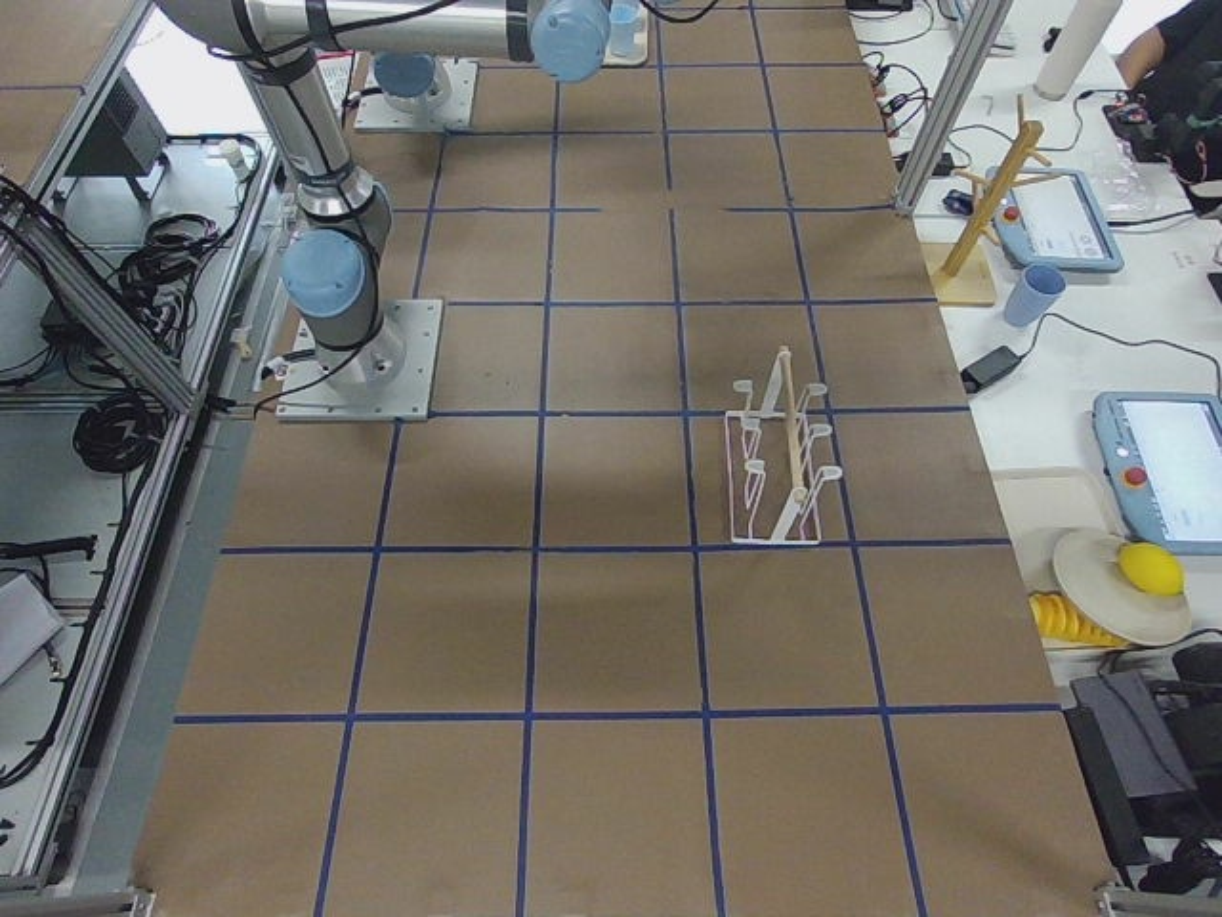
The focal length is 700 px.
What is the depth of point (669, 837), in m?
0.874
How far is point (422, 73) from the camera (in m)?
1.354
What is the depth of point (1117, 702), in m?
0.947
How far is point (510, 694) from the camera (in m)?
0.958
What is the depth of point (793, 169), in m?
1.477
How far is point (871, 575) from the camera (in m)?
1.036
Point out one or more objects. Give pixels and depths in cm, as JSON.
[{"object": "blue cup on desk", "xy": [1039, 285], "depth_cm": 131.0}, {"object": "black power adapter", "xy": [1003, 360], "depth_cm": 130.3}, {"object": "cream plate", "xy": [1089, 570], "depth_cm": 108.8}, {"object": "aluminium frame post", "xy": [980, 39], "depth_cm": 110.0}, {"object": "wooden mug tree stand", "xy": [961, 270], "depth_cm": 140.6}, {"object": "yellow lemon", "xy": [1150, 566], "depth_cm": 104.2}]
